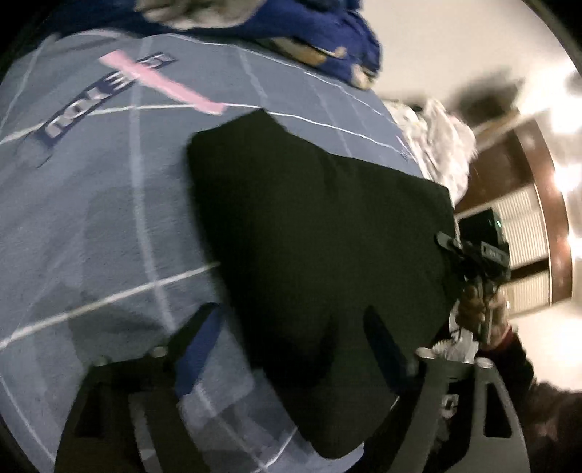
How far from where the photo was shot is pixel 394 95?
809 mm

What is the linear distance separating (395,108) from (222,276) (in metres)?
1.062

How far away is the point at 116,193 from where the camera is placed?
96 mm

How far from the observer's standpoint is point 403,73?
24.86 inches

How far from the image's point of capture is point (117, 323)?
8.1 cm

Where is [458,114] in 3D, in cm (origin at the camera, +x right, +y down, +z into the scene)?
(119.7, -94.3, 105.9)

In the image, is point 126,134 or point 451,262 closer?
point 126,134

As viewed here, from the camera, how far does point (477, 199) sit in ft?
9.632

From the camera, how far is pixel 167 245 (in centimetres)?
11.1

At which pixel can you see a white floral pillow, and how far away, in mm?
(437, 145), 863 mm

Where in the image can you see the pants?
[320,254]

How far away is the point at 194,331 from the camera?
8.5cm

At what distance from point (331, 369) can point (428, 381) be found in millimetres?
78

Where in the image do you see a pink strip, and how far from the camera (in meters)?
(164, 83), 0.126 meters

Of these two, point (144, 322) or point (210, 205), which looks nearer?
point (144, 322)

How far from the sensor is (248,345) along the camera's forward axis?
12.5 cm

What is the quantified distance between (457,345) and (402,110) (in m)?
1.148

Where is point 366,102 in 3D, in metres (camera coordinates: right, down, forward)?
(0.184, -0.353, 0.445)

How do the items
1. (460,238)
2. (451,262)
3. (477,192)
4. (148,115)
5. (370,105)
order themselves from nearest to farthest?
1. (148,115)
2. (451,262)
3. (460,238)
4. (370,105)
5. (477,192)

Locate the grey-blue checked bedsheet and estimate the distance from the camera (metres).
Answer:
(109,218), 0.091 metres

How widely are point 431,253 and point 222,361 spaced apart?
0.248m
